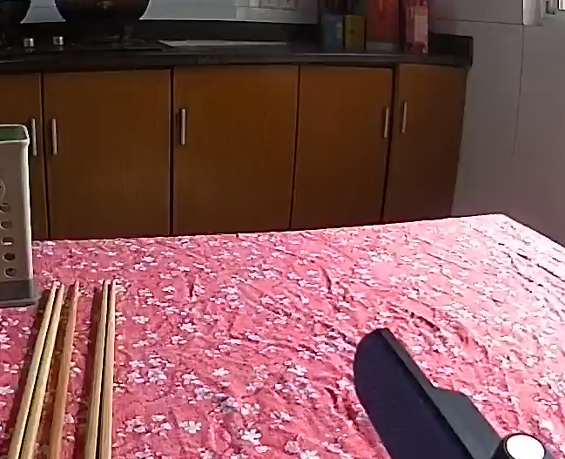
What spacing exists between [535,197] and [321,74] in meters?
0.88

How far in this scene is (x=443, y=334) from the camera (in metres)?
0.44

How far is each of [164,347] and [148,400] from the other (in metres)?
0.07

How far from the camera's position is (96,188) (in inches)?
60.43

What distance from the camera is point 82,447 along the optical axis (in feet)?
0.91

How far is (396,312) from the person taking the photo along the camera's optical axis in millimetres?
479

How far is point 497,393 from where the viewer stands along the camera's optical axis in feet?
1.20

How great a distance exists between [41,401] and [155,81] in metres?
1.33

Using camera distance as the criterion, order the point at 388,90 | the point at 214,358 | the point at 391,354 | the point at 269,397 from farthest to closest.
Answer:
1. the point at 388,90
2. the point at 214,358
3. the point at 269,397
4. the point at 391,354

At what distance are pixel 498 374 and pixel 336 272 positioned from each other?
0.696 feet

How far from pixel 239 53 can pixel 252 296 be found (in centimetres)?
127.3

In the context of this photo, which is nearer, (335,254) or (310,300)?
(310,300)

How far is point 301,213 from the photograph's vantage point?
1874 mm

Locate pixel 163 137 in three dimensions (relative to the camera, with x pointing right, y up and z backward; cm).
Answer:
(-35.4, 27.7, -156.9)

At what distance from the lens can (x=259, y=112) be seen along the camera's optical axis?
1.68 m

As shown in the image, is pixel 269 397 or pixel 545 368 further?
pixel 545 368

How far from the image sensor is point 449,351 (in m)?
0.42

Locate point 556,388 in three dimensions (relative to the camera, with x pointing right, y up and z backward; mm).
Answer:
(220, -123, -368)

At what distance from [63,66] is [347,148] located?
3.223 feet

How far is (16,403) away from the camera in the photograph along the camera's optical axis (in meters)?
0.30

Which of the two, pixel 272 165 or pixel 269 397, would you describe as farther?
pixel 272 165

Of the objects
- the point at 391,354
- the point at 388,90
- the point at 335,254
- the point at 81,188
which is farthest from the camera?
the point at 388,90

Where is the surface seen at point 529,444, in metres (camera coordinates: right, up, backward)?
(0.043, -0.035, -0.078)
